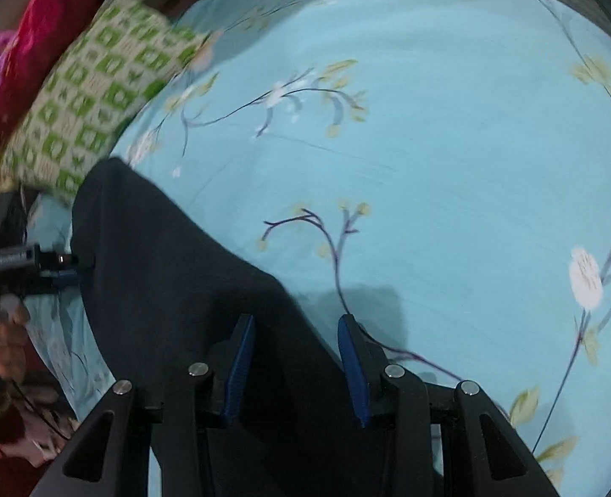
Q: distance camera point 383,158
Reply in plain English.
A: Along the camera's viewing axis, point 383,158 is 4.9in out.
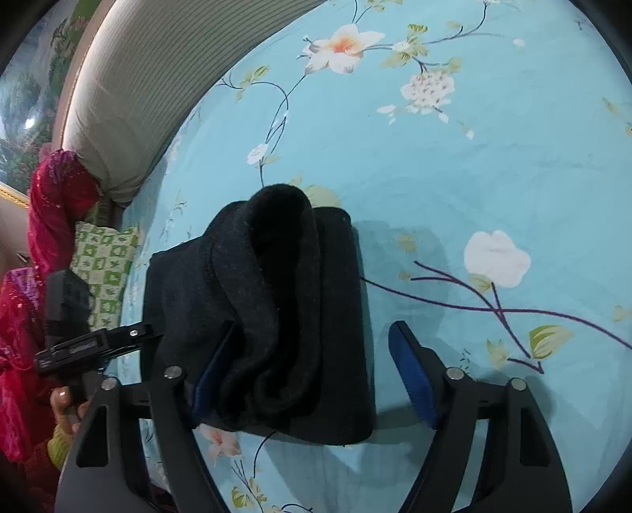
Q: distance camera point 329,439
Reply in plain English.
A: Along the camera's viewing axis, point 329,439 is 3.4in out.
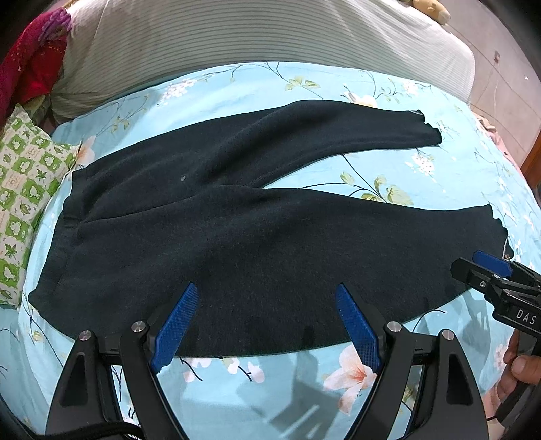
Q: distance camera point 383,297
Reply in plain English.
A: Along the camera's viewing axis, point 383,297 is 6.6in out.
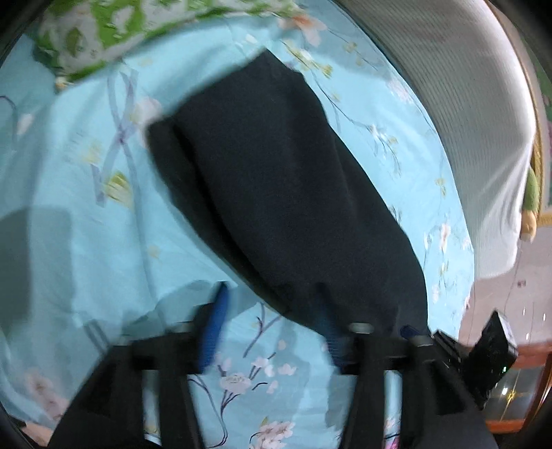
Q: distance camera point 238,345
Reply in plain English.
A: Along the camera's viewing axis, point 238,345 is 5.9in out.
